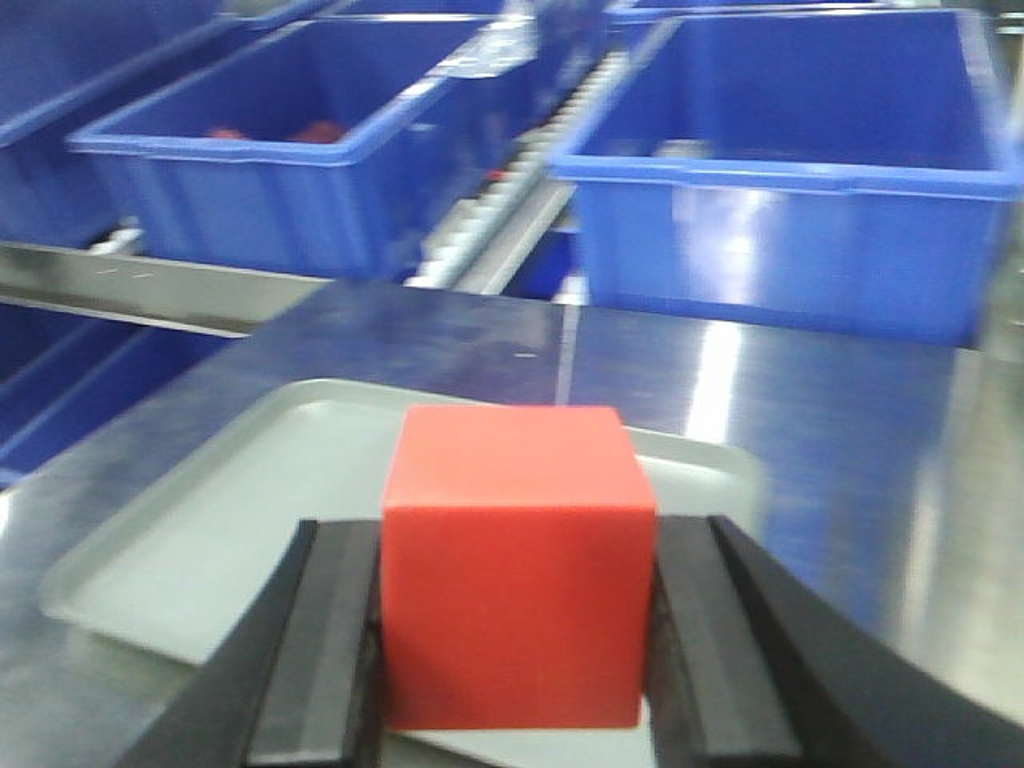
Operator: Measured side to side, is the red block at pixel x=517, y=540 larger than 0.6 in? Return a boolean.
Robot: true
